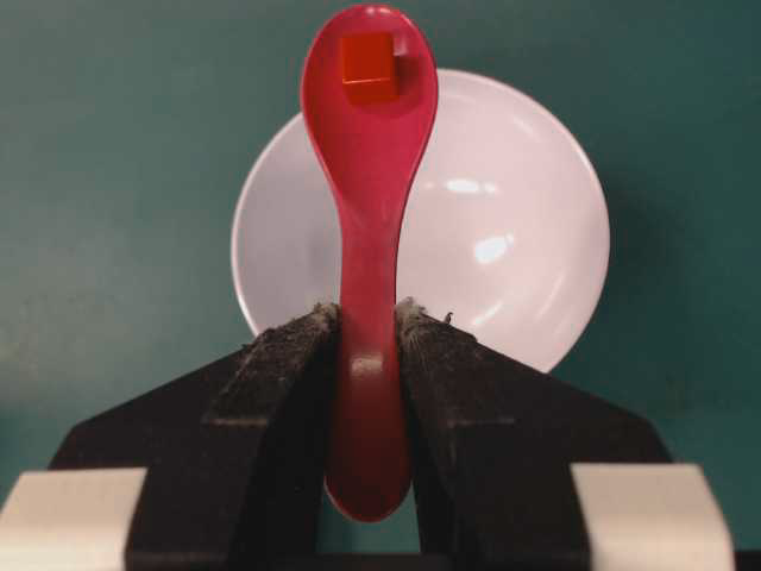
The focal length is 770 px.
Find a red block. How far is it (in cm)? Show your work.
Position in the image: (366, 61)
Opposite edges: (340, 72), (397, 66)
Span in the image = sqrt((397 - 340)^2 + (72 - 66)^2) = 57 px
True span: about 1.2 cm
Depth = focal length * true span / span in the image = 770 * 1.2 / 57 = 16.2 cm
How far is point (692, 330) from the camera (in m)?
0.360
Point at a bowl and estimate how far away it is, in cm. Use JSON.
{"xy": [523, 227], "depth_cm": 36.1}
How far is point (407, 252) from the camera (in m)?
0.378
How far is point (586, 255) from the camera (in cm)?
31.7
